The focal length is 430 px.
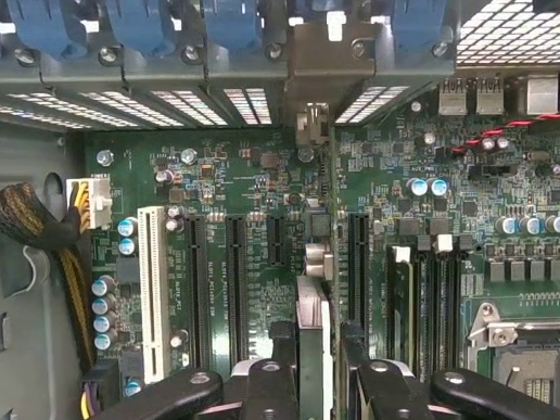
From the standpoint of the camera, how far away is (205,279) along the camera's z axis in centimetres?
21.6

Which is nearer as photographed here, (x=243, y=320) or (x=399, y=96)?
(x=399, y=96)

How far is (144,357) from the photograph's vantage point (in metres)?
0.211

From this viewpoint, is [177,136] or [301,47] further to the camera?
[177,136]

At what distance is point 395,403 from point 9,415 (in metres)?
0.155

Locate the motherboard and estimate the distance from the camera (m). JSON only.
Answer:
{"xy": [220, 187], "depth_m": 0.215}

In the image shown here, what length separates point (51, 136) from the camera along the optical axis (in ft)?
0.650

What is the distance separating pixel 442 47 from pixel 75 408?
0.226 m

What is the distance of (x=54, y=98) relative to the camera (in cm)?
12.5

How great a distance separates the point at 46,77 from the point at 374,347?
186 millimetres

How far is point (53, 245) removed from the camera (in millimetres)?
160

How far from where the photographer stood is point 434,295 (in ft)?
0.703

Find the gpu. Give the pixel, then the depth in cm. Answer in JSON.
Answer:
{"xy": [314, 361], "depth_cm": 13.7}

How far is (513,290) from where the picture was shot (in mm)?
217

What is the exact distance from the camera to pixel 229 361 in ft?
0.722

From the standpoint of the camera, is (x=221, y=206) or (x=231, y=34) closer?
(x=231, y=34)

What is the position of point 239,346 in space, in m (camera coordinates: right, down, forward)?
(-0.021, 0.070, 0.220)

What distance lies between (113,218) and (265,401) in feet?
0.498

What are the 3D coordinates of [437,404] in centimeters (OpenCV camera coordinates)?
(3.7, 4.5, 9.9)
